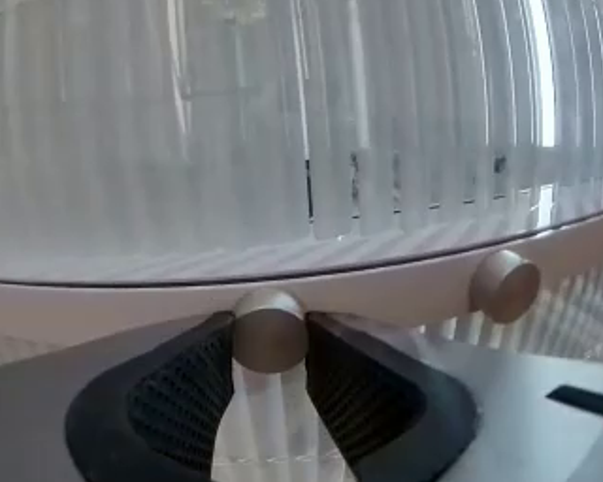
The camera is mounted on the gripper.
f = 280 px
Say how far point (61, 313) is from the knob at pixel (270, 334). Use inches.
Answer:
4.3
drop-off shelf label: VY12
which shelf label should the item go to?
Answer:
VY12
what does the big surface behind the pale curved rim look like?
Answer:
shiny and see-through, with vertical ridges
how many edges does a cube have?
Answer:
12
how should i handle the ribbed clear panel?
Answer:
touch it gently and avoid knocking it, since it could scratch or crack.
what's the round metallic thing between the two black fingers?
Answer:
a knob
